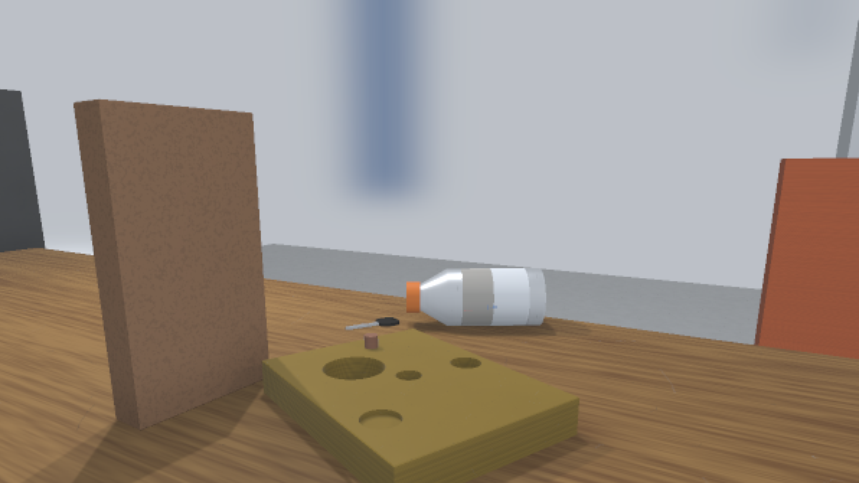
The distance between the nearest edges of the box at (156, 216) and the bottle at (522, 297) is 15.6 centimetres.
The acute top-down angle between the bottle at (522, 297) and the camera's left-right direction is 2°.
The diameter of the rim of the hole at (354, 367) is 4.1 centimetres.
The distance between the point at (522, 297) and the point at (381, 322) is 13.8 centimetres.
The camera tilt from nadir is 82°.
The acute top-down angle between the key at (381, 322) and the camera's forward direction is 60°.
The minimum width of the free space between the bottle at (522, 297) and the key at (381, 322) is 1.2 centimetres.
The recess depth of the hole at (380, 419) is 0.3 centimetres.
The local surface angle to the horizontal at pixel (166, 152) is 90°.
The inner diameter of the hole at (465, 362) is 2.1 centimetres.
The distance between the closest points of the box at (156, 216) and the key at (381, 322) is 12.2 centimetres.
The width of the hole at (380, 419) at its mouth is 2.3 centimetres.
